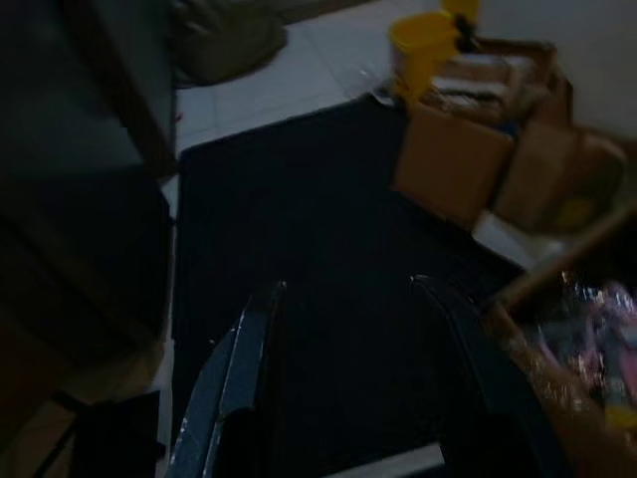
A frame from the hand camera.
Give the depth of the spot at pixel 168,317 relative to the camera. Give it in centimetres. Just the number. 104.8
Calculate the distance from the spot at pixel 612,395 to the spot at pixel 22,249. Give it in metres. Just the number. 0.904
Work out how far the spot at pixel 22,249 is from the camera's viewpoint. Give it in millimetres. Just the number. 719
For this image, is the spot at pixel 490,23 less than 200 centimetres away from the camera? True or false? true
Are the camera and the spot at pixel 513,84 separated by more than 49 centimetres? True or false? true
